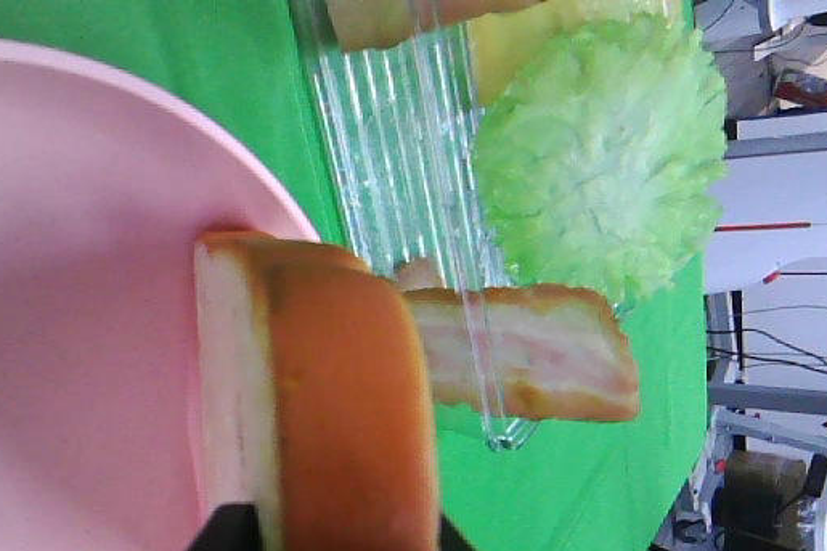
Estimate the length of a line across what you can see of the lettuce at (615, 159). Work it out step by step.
Physical size ≈ 10.9 cm
Opposite edges: (472, 159), (721, 159)
Size in pixels = 721 − 472 = 249 px
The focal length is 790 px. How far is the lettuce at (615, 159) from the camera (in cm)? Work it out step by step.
Depth = focal length × physical size / size in pixels = 790 × 10.9 / 249 = 34.6 cm
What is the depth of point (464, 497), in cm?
34.3
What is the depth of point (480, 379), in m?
0.255
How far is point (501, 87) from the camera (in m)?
0.320
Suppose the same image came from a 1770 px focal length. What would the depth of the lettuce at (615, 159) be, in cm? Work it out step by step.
Depth = focal length × physical size / size in pixels = 1770 × 10.9 / 249 = 77.5 cm
